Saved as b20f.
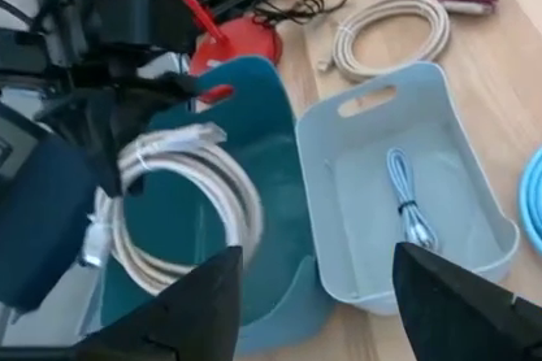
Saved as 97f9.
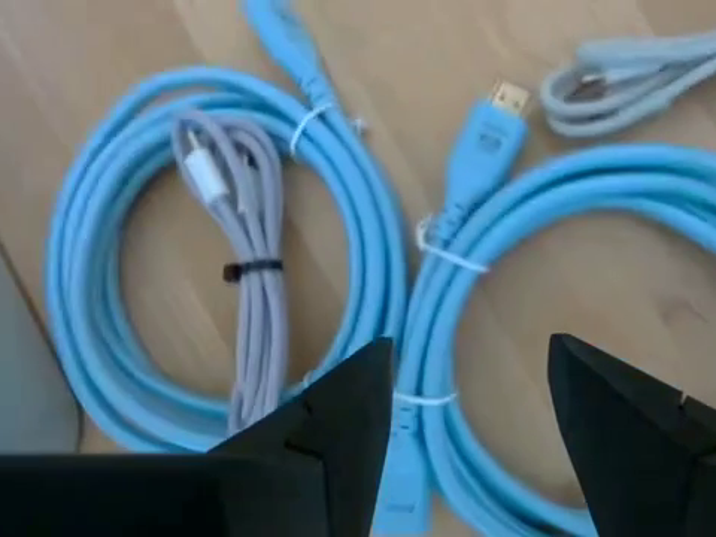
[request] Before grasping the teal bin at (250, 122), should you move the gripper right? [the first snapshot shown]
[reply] no
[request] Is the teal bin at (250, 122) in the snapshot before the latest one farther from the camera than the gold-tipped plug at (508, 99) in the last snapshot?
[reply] yes
